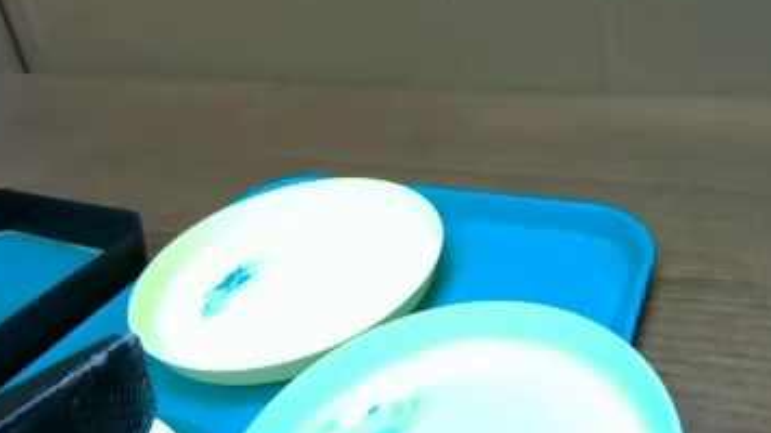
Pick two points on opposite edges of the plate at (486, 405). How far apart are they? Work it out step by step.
True span: about 17.3 cm
Edge pixels: (271, 403), (670, 403)
Span in the image = 670 - 271 = 399 px
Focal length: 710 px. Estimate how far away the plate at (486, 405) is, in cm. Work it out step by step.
Distance = focal length * true span / span in the image = 710 * 17.3 / 399 = 30.8 cm
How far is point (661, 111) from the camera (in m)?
0.592
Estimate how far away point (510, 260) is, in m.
0.422
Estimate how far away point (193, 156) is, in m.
0.635
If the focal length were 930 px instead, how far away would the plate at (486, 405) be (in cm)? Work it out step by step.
Distance = focal length * true span / span in the image = 930 * 17.3 / 399 = 40.3 cm
